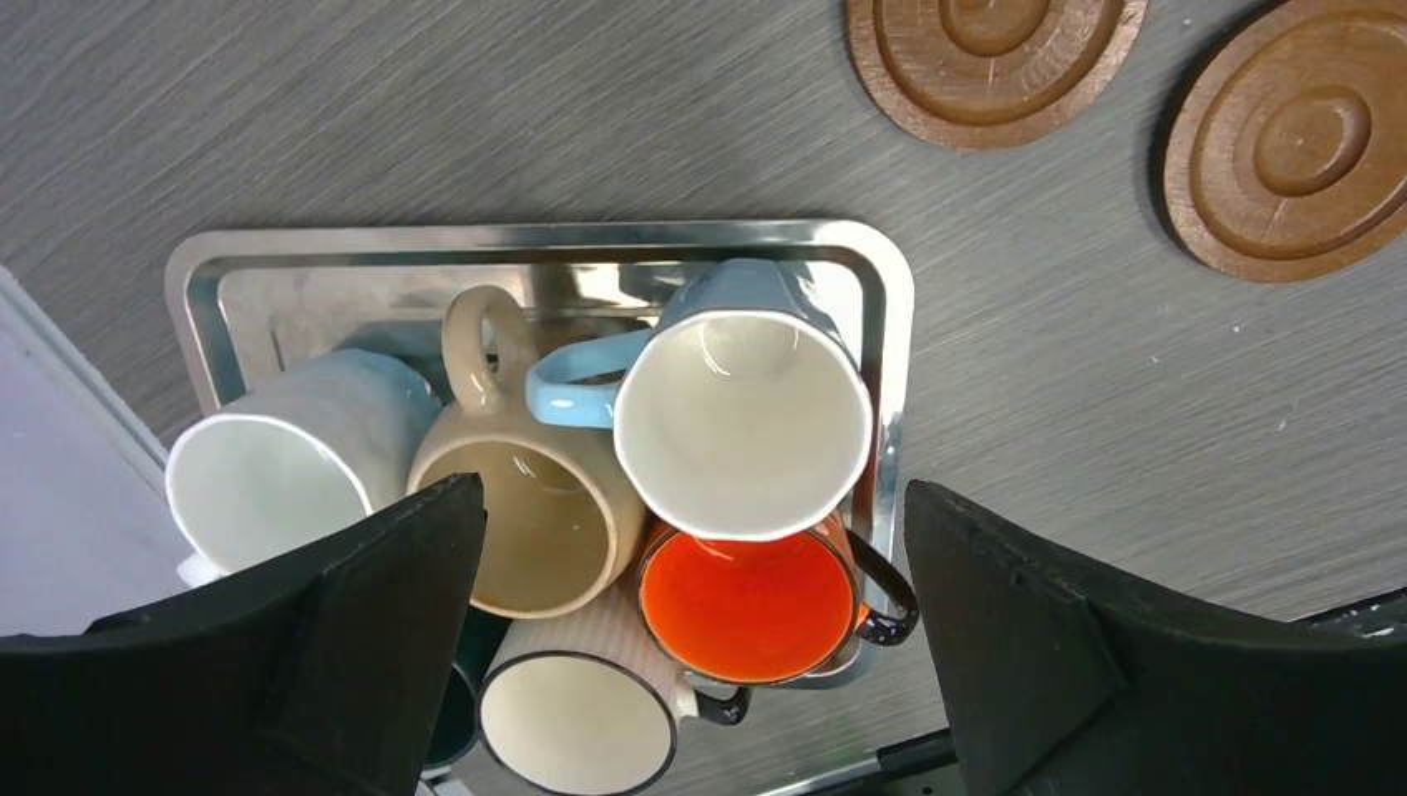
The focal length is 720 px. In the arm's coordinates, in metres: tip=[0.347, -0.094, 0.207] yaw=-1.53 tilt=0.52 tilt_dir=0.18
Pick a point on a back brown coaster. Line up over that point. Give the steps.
Back brown coaster: pixel (979, 70)
Where the gripper would land: (730, 296)
Gap right in the image ≈ 0.096 m
Gap up in the image ≈ 0.093 m
Image right, in the arm's axes = (cos(yaw), sin(yaw)) = (cos(-1.53), sin(-1.53)) = (0.041, -0.999)
Image up, in the arm's axes = (-sin(yaw), cos(yaw)) = (0.999, 0.041)
Move = gap right · image right + gap up · image up = 0.096 · (0.041, -0.999) + 0.093 · (0.999, 0.041) = (0.097, -0.092) m
Goal = tip + move = (0.347, -0.094) + (0.097, -0.092) = (0.444, -0.186) m
Distance to move = √(0.097² + (-0.092)²) = 0.134 m
Already lined up (within 0.02 m)? 0.134 ≥ 0.02, so no
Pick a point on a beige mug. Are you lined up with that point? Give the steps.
Beige mug: pixel (564, 504)
Where the gripper would land: (730, 296)
Gap right in the image ≈ -0.070 m
Gap up in the image ≈ -0.083 m
Image right, in the arm's axes = (cos(yaw), sin(yaw)) = (cos(-1.53), sin(-1.53)) = (0.041, -0.999)
Image up, in the arm's axes = (-sin(yaw), cos(yaw)) = (0.999, 0.041)
Move = gap right · image right + gap up · image up = -0.070 · (0.041, -0.999) + (-0.083) · (0.999, 0.041) = (-0.086, 0.067) m
Goal = tip + move = (0.347, -0.094) + (-0.086, 0.067) = (0.261, -0.027) m
Distance to move = √((-0.086)² + 0.067²) = 0.109 m
Lined up (within 0.02 m)? 0.109 ≥ 0.02, so no
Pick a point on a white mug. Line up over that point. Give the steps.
White mug: pixel (588, 695)
Where the gripper would land: (730, 296)
Gap right in the image ≈ -0.055 m
Gap up in the image ≈ -0.153 m
Image right, in the arm's axes = (cos(yaw), sin(yaw)) = (cos(-1.53), sin(-1.53)) = (0.041, -0.999)
Image up, in the arm's axes = (-sin(yaw), cos(yaw)) = (0.999, 0.041)
Move = gap right · image right + gap up · image up = -0.055 · (0.041, -0.999) + (-0.153) · (0.999, 0.041) = (-0.155, 0.049) m
Goal = tip + move = (0.347, -0.094) + (-0.155, 0.049) = (0.192, -0.045) m
Distance to move = √((-0.155)² + 0.049²) = 0.163 m
Already lined up (within 0.02 m)? 0.163 ≥ 0.02, so no
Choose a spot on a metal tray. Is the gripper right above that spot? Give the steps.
Metal tray: pixel (281, 294)
Where the gripper would land: (730, 296)
Gap right in the image ≈ -0.218 m
Gap up in the image ≈ -0.001 m
Image right, in the arm's axes = (cos(yaw), sin(yaw)) = (cos(-1.53), sin(-1.53)) = (0.041, -0.999)
Image up, in the arm's axes = (-sin(yaw), cos(yaw)) = (0.999, 0.041)
Move = gap right · image right + gap up · image up = -0.218 · (0.041, -0.999) + (-0.001) · (0.999, 0.041) = (-0.010, 0.218) m
Goal = tip + move = (0.347, -0.094) + (-0.010, 0.218) = (0.337, 0.124) m
Distance to move = √((-0.010)² + 0.218²) = 0.218 m
Lined up (within 0.02 m)? 0.218 ≥ 0.02, so no
